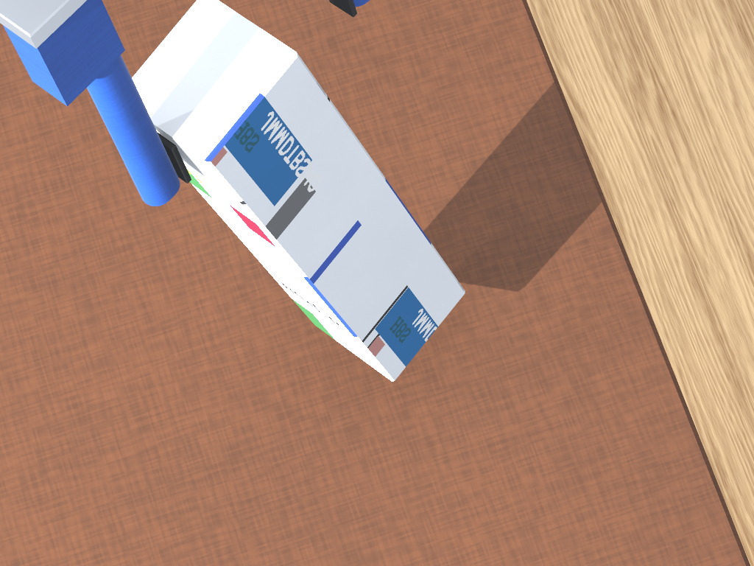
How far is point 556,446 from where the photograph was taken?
911 millimetres

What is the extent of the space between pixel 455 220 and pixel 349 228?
0.136 m

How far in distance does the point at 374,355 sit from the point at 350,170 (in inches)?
3.90

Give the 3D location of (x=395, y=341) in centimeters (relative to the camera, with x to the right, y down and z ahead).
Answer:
(0.6, 2.0, 87.4)

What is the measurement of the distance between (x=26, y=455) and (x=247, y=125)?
0.225m

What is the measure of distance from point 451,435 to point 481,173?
4.04 inches

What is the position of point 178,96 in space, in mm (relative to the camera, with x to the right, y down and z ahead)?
(-58, -54, 739)

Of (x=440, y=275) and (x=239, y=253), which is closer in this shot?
(x=440, y=275)

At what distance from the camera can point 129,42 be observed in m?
0.964

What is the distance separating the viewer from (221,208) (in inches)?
31.53

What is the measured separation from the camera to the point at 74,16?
0.667m

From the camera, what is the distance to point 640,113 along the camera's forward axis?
195.4cm

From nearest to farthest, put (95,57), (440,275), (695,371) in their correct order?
(95,57)
(440,275)
(695,371)

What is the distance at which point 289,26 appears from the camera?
966 millimetres

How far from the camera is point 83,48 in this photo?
0.677 meters

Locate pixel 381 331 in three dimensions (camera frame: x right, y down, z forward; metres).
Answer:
(0.002, 0.016, 0.863)

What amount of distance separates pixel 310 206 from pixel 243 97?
62 millimetres

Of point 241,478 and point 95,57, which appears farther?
point 241,478

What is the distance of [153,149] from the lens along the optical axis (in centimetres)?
73.0

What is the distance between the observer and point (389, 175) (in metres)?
0.946

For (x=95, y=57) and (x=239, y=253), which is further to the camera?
(x=239, y=253)

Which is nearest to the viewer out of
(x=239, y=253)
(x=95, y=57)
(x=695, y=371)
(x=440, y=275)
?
(x=95, y=57)
